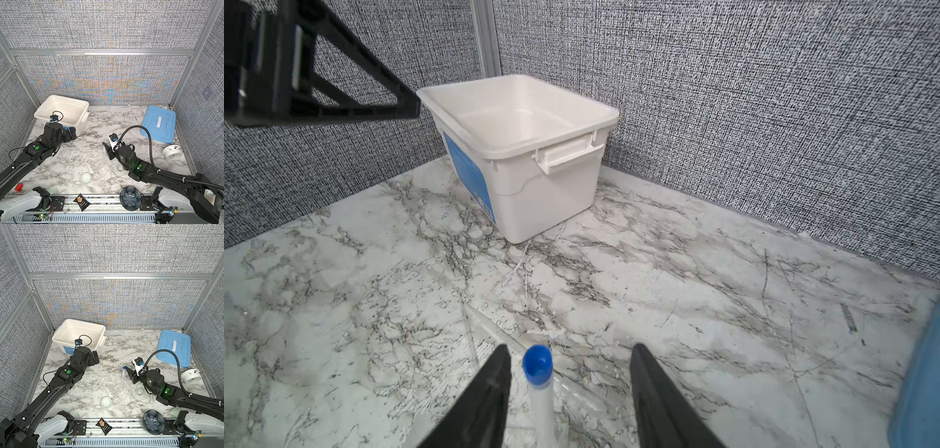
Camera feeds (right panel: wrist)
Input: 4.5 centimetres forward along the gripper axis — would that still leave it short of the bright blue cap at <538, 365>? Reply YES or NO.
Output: NO
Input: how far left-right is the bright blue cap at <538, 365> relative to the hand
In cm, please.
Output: left by 1.6
